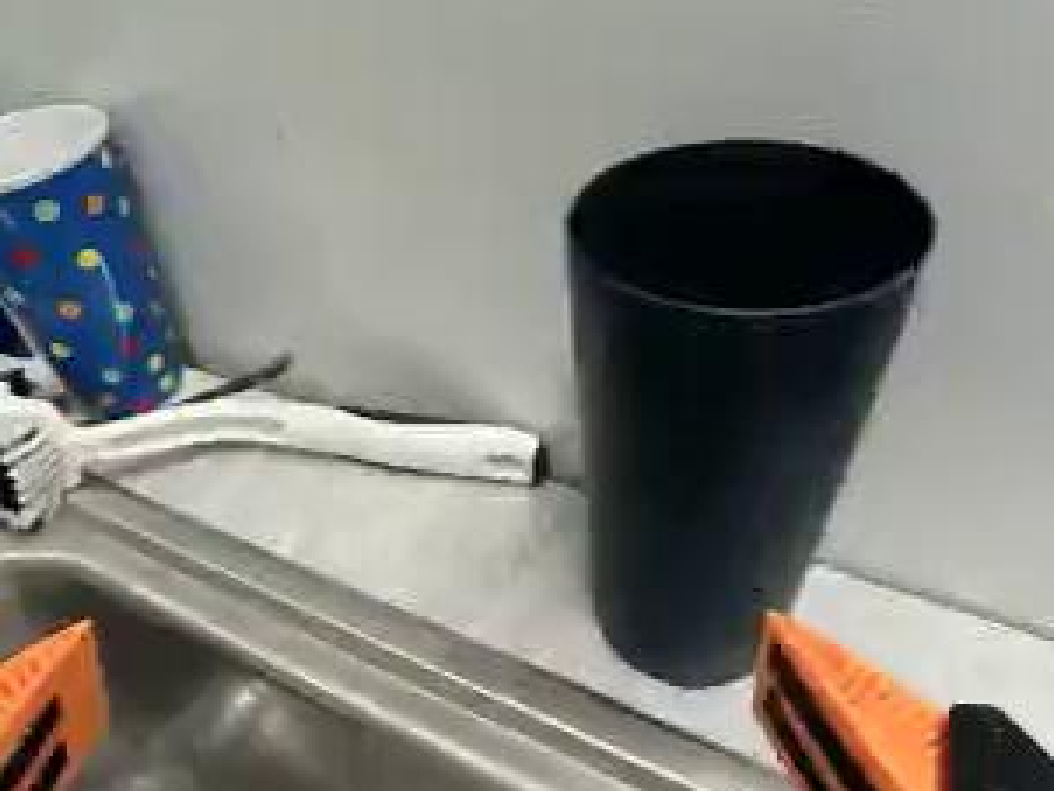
The dark tumbler has a width of 7.7 cm.
In real life, the dark tumbler is about 16.7 cm long.
Ranking the white-handled brush and the dark tumbler by depth, the farther comes out as the white-handled brush.
The range from the camera to the blue dotted cup is 35.8 cm.
